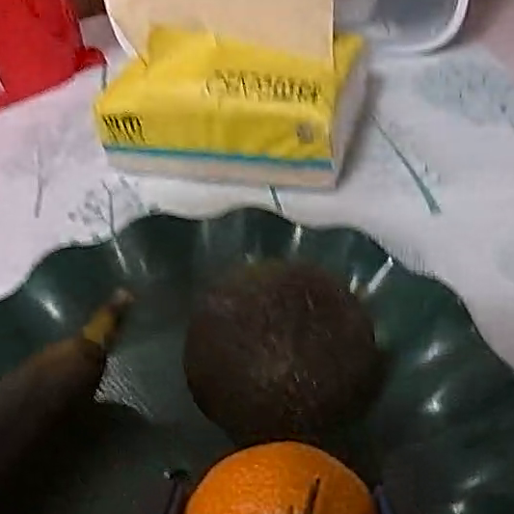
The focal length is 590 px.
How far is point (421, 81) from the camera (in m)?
0.358
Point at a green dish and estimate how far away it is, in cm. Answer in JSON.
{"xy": [449, 411], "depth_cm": 20.0}
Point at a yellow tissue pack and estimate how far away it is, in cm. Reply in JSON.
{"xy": [208, 106], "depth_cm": 27.2}
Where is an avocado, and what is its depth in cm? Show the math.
Position in the image: (284, 359)
Endpoints: (184, 357), (377, 346)
Size in the image = sqrt((377 - 184)^2 + (357 - 346)^2) = 193 px
Actual size ≈ 6.2 cm
Depth = focal length * actual size / size in the image = 590 * 6.2 / 193 = 19.0 cm
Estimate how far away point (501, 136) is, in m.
0.317
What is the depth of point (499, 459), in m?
0.183
